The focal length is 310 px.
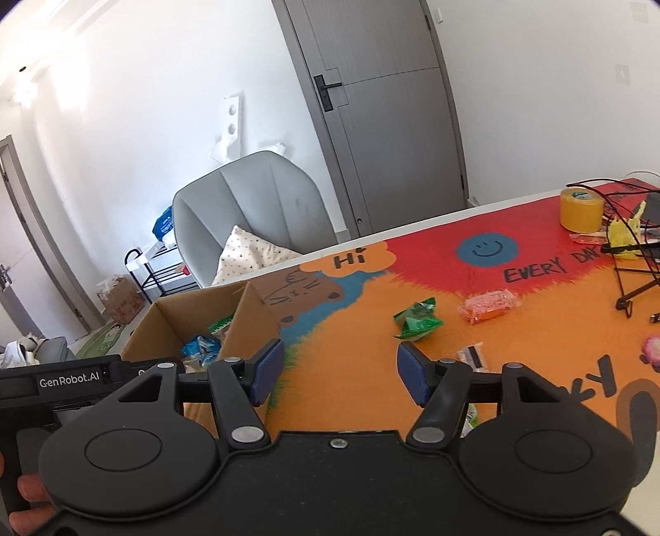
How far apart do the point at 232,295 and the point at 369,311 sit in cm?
16.9

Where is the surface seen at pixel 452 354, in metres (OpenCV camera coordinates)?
(0.115, 0.084, 0.292)

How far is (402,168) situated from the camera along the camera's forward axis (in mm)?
1851

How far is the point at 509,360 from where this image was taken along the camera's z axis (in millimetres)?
261

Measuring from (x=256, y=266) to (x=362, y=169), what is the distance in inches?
47.47

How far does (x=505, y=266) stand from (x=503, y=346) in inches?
5.48

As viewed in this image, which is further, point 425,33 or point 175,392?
point 425,33

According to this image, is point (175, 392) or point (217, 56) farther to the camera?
point (217, 56)

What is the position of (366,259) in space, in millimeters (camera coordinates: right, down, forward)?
(43, -20, 490)

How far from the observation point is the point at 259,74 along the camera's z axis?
4.913 ft

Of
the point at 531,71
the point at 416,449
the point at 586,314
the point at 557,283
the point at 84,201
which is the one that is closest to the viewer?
the point at 416,449

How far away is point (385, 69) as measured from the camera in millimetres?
1511

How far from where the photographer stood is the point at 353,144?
1.763 metres

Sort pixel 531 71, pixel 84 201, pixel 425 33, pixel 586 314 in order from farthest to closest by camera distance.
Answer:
pixel 84 201, pixel 425 33, pixel 531 71, pixel 586 314

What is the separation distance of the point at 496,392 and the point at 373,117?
1866mm

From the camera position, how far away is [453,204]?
6.534 feet

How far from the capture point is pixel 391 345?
32.9cm

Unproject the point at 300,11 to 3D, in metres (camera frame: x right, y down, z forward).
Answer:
(-0.225, -1.503, 1.290)

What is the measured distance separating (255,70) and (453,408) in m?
1.941

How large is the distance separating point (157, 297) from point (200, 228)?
5.870ft

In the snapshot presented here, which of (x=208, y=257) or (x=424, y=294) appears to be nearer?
(x=424, y=294)

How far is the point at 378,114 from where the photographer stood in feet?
5.466

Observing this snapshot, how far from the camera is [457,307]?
0.343m
